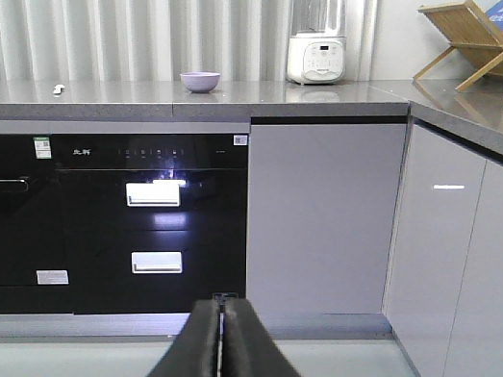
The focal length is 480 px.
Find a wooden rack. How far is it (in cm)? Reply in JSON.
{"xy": [471, 34], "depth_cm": 159.1}
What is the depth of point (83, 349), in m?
1.636
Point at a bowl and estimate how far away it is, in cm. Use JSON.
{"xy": [198, 82], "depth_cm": 153.5}
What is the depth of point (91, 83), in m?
1.823
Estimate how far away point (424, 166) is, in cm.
129.3
